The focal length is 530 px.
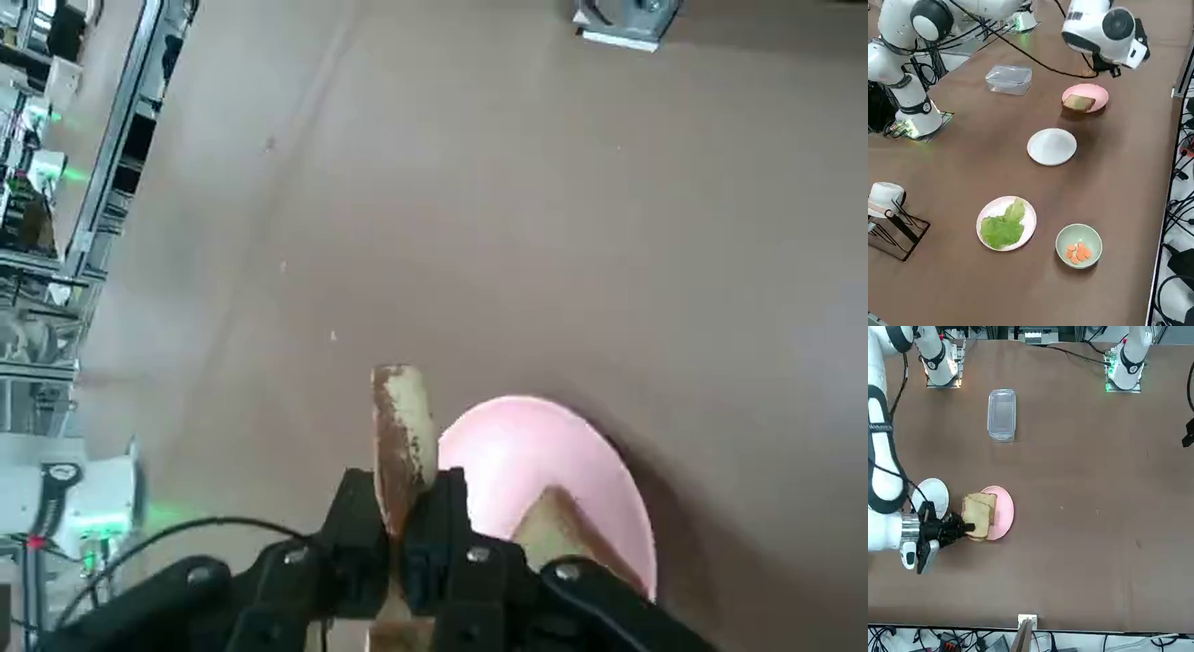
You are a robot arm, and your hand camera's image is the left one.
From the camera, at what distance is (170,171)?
3.923ft

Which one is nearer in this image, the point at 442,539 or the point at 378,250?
the point at 442,539

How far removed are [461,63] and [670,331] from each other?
1.174 ft

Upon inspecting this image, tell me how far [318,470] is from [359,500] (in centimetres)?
49.8

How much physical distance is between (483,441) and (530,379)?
0.06m

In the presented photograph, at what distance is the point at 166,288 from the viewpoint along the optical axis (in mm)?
1082

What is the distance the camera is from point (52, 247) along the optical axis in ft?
7.30

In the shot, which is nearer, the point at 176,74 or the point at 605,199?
the point at 605,199

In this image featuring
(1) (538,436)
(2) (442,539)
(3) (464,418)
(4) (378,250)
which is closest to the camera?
(2) (442,539)

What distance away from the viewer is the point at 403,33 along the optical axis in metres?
0.61

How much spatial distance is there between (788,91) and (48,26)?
390.8cm

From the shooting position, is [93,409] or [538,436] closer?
[538,436]

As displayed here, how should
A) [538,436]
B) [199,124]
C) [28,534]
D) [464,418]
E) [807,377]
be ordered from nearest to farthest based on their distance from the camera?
[807,377], [538,436], [464,418], [28,534], [199,124]

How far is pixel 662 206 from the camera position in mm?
359

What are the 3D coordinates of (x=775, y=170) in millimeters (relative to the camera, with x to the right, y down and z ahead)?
(203, -97, 313)

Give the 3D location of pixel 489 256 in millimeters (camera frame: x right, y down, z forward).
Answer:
(45, -67, 464)

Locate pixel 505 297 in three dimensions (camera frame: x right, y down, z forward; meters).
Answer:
(0.057, -0.029, 0.444)

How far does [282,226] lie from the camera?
751 mm

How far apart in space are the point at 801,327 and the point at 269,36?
0.94 metres

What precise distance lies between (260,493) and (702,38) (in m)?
0.67

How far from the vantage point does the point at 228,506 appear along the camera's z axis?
0.74 m

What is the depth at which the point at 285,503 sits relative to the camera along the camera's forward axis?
0.64 metres

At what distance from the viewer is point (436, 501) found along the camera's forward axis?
12.7cm
